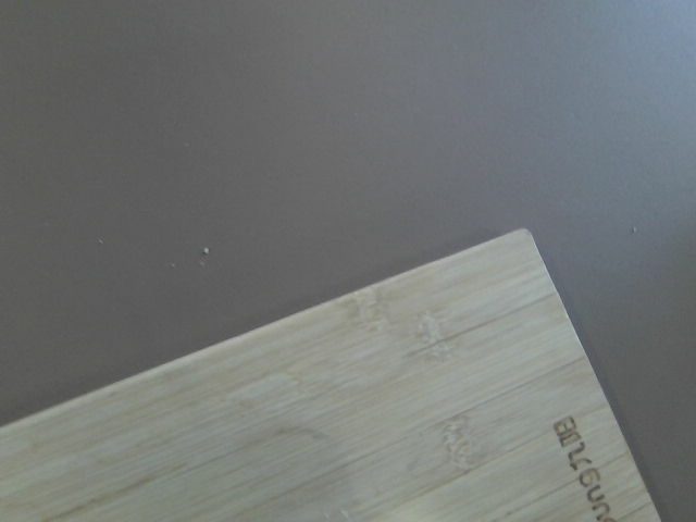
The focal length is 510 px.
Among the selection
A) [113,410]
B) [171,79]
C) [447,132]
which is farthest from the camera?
[447,132]

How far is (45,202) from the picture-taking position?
8.08 inches

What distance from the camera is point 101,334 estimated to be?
0.204 meters

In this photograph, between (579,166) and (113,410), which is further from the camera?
(579,166)

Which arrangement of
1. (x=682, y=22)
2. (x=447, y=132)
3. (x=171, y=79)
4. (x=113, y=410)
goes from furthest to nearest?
1. (x=682, y=22)
2. (x=447, y=132)
3. (x=171, y=79)
4. (x=113, y=410)

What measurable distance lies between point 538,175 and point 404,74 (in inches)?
3.24

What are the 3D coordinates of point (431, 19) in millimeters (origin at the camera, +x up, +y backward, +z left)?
(123, -254, -42)

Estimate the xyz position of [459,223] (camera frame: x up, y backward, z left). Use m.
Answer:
(0.019, -0.236, -0.052)

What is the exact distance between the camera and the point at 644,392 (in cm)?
23.6

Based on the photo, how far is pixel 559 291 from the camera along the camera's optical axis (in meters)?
0.238

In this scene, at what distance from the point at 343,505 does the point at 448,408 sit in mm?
58

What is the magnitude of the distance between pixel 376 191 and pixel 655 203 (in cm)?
14.5

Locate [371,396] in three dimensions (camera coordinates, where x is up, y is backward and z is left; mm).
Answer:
(-55, -210, -9)

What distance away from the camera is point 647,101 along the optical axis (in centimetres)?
26.8

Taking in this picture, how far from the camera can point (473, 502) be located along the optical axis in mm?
208

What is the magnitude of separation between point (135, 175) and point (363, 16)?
131 millimetres

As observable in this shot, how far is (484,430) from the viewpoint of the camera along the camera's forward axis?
8.43 inches

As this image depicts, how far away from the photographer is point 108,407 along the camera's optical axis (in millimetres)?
197

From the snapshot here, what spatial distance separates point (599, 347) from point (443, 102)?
0.453ft

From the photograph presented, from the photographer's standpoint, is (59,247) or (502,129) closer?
(59,247)

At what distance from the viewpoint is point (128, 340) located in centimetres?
20.6

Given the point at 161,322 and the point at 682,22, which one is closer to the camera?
the point at 161,322

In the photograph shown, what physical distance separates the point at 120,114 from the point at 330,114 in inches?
3.57
